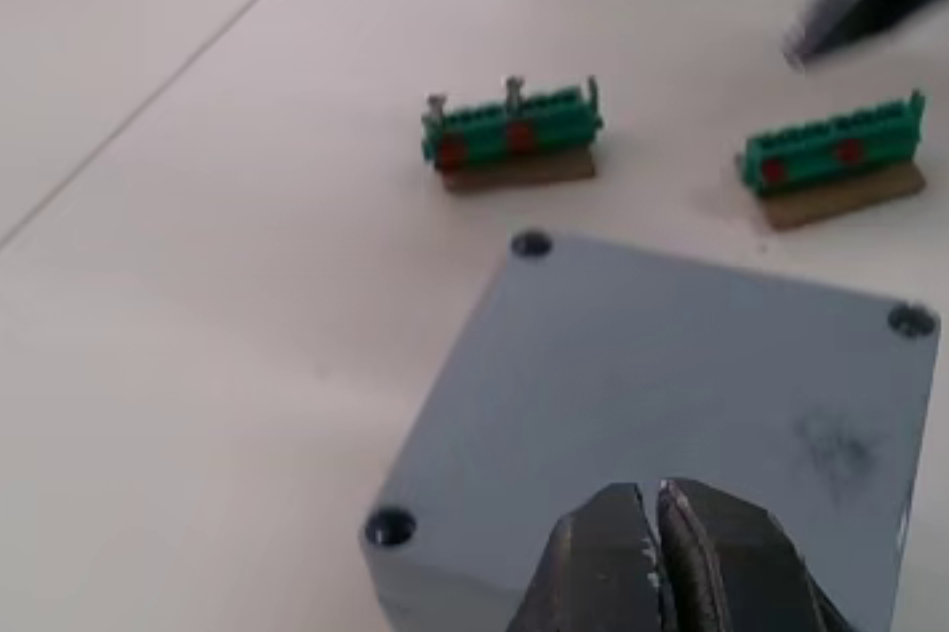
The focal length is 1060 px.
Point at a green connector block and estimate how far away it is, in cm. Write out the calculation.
Location: (790, 158)
Opposite edges: (742, 172), (920, 124)
Span in pixels = sqrt((920 - 742)^2 + (172 - 124)^2) = 184 px
Physical span: about 4.8 cm
Depth = focal length * physical span / span in pixels = 1060 * 4.8 / 184 = 27.7 cm
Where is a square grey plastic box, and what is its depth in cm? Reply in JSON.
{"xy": [611, 364], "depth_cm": 17.1}
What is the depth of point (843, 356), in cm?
16.8
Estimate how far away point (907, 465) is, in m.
0.154
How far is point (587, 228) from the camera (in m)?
0.277
